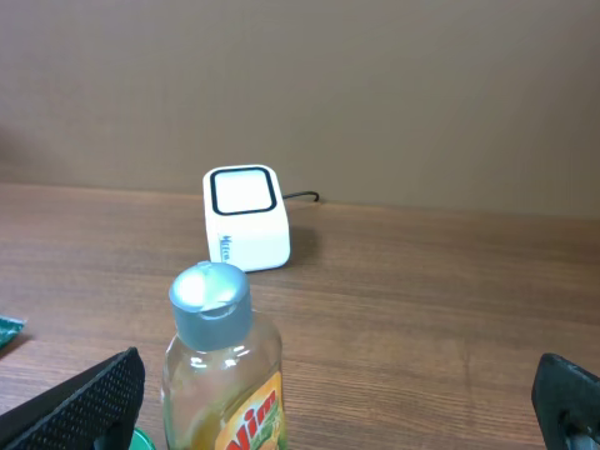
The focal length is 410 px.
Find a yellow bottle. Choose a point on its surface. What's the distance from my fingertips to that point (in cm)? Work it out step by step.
Where the fingertips would meet: pixel (337, 373), depth ≈ 9.5 cm
Yellow bottle: pixel (221, 376), depth ≈ 16.2 cm
Forward = object depth - fingertip depth = 16.2 - 9.5 = 6.7 cm
Right of the fingertips ≈ -4.7 cm
Down from the fingertips ≈ 2.7 cm
Distance = √(forward² + right² + down²) = √(6.7² + (-4.7)² + 2.7²) = 8.6 cm
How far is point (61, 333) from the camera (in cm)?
36.9
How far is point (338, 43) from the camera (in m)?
0.529
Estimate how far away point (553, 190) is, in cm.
57.7
